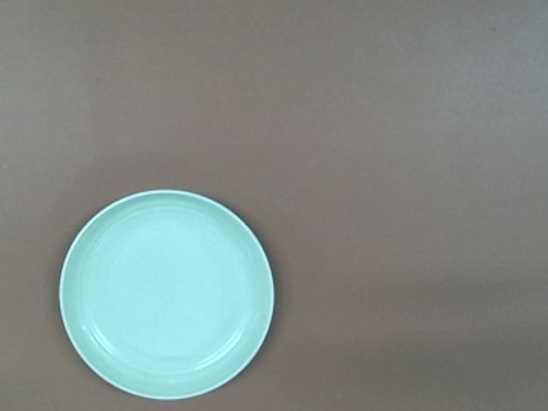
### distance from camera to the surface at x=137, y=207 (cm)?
52.7

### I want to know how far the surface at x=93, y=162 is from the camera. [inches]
21.0

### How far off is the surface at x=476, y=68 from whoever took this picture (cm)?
56.9

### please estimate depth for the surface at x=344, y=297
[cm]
57.1

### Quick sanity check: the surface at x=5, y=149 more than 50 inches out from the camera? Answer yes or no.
no

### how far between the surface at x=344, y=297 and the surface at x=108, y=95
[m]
0.296

